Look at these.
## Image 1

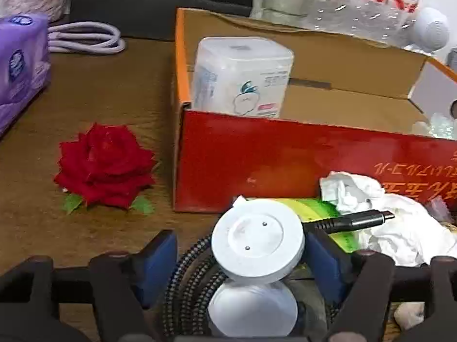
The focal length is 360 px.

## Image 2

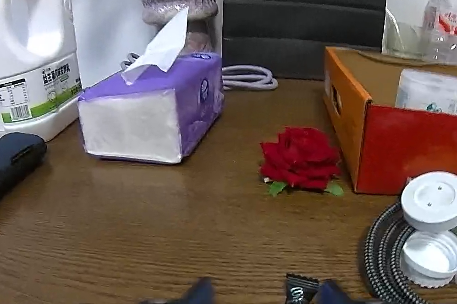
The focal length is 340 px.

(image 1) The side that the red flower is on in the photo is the left.
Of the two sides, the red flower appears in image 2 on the right.
